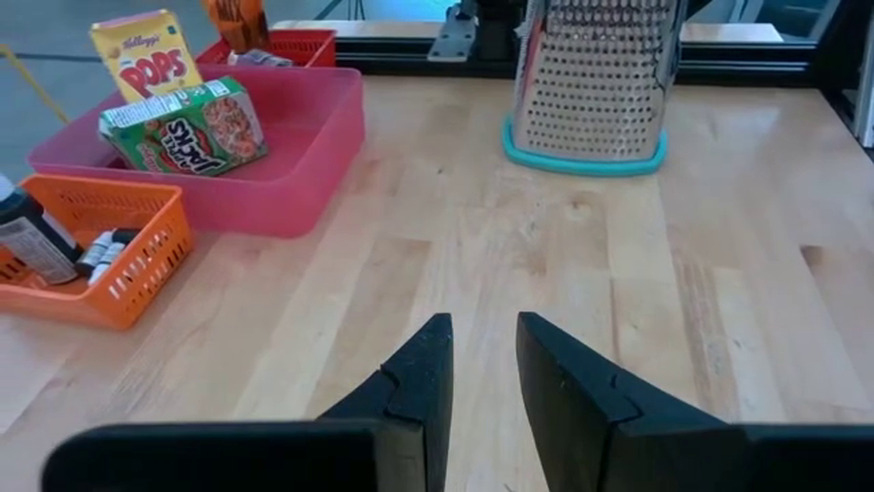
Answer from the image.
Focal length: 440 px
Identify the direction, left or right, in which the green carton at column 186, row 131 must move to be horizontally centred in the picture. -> right
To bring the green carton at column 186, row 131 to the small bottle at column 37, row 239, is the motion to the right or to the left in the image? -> left
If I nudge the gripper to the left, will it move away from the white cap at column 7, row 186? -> no
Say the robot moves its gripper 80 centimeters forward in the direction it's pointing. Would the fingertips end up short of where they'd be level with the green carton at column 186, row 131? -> no
